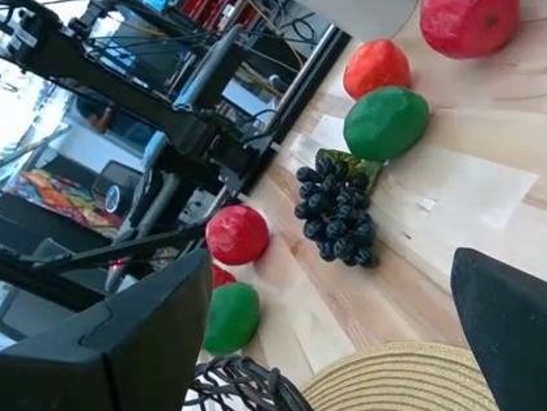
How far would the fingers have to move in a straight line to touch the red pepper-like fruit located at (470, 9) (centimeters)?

The gap between the jaw tips and the red pepper-like fruit located at (470, 9) is about 32.0 cm.

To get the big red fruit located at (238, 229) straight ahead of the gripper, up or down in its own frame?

In the end effector's frame, pointing straight at the big red fruit located at (238, 229) requires the gripper to move down.

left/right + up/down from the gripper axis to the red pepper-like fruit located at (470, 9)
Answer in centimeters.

The in-plane displacement from the gripper axis to the red pepper-like fruit located at (470, 9) amounts to 13.2 cm right and 7.7 cm up.

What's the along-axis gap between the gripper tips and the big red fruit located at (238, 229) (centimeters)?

The axial distance from the jaws to the big red fruit located at (238, 229) is 40.0 cm.

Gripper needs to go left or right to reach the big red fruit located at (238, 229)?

The lateral correction needed for the big red fruit located at (238, 229) is to the left.

